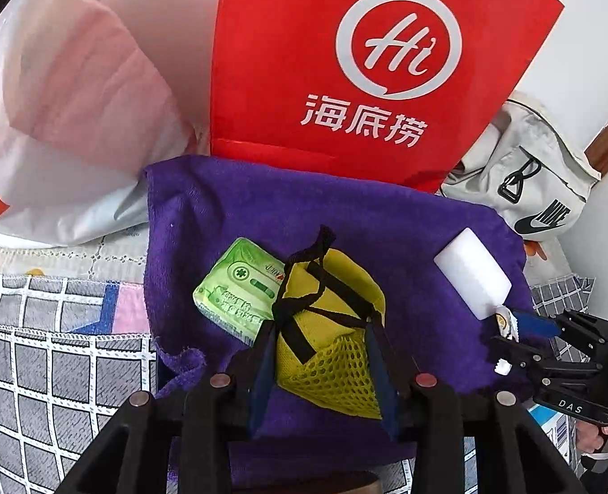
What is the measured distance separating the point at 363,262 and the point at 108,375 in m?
0.211

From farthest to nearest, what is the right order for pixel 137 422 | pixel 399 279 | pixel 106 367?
1. pixel 399 279
2. pixel 106 367
3. pixel 137 422

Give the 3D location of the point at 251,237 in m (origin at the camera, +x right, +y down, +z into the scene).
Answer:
(-0.040, -0.007, 0.208)

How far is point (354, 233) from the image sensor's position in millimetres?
234

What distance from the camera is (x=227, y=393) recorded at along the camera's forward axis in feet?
0.239

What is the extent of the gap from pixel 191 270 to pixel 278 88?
130 mm

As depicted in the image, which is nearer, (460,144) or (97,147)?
(97,147)

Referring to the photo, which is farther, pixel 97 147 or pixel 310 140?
pixel 310 140

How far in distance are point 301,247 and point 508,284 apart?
20.9 centimetres

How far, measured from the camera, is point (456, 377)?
0.184 meters

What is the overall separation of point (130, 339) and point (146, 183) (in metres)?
0.104

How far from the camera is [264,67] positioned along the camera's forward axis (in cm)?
14.5

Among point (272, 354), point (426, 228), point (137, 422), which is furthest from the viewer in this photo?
point (426, 228)

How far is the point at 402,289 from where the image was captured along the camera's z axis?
0.713 feet

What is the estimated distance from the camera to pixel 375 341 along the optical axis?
0.103 meters

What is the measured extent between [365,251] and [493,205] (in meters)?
0.181

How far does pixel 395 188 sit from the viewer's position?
0.769 feet

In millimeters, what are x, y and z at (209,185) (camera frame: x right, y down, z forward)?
(-70, -45, 192)

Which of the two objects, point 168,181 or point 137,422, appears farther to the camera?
point 168,181

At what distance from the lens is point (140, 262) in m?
0.179

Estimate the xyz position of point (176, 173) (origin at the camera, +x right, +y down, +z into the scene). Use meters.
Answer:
(-0.087, -0.051, 0.170)

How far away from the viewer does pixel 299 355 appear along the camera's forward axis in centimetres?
11.1

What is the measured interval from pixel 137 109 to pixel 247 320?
146 mm
